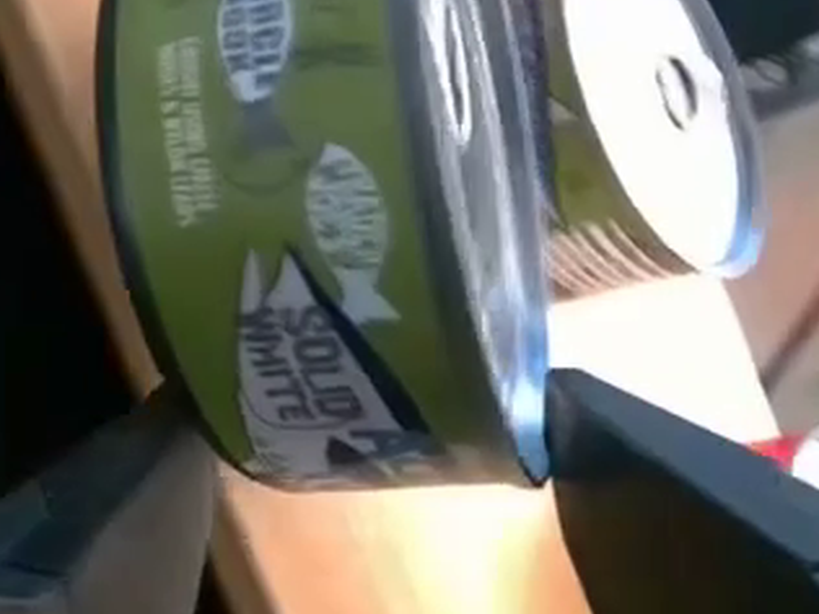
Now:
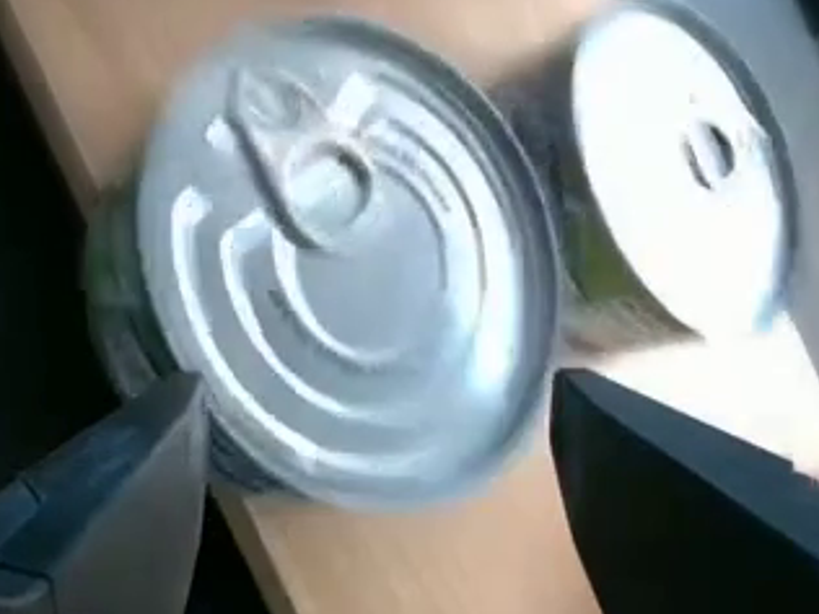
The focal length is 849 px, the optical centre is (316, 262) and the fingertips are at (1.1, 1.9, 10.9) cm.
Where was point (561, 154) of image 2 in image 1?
[545, 61]
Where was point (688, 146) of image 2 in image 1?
[660, 79]
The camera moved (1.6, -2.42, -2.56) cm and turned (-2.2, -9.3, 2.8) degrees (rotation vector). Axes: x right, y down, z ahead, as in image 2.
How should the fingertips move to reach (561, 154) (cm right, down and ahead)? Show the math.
In image 1: (545, 61)
Lens distortion: small
With the camera's turn undone = (545, 61) rotated by (2.2, 9.3, -2.8) degrees = (692, -2)
Shift in y = -2 - 154 = -156 px
Pixels from centre = -2 - 262 = -264 px
Depth = (focal length * move down - pixels from centre * move ahead) / shift = (849 * (-2.42) - (-264) * (-2.56)) / (-156) = (-2054.58 - 675.84) / (-156) = -2730.42 / (-156) = 17.5 cm
Right of the camera = (x - centre x) * depth / focal length = (561 - 316) * 17.5 / 849 = 5.1 cm
Down from the camera = (y - centre y) * depth / focal length = (154 - 262) * 17.5 / 849 = -2.2 cm
Offset = (right, down, depth) - fingertips = (5.1, -2.2, 17.5) - (1.1, 1.9, 10.9) = (4.0, -4.1, 6.6) cm
Between the fingers? no
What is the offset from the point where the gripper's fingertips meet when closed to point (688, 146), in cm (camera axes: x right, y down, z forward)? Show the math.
In image 1: (660, 79)
Lens distortion: small
With the camera's turn undone = (660, 79) rotated by (2.2, 9.3, -2.8) degrees = (826, 6)
Shift in y = 6 - 146 = -140 px
Pixels from centre = 6 - 262 = -256 px
Depth = (focal length * move down - pixels from centre * move ahead) / shift = (849 * (-2.42) - (-256) * (-2.56)) / (-140) = (-2054.58 - 655.36) / (-140) = -2709.94 / (-140) = 19.4 cm
Right of the camera = (x - centre x) * depth / focal length = (688 - 316) * 19.4 / 849 = 8.5 cm
Down from the camera = (y - centre y) * depth / focal length = (146 - 262) * 19.4 / 849 = -2.7 cm
Offset = (right, down, depth) - fingertips = (8.5, -2.7, 19.4) - (1.1, 1.9, 10.9) = (7.4, -4.6, 8.5) cm
Between the fingers? no
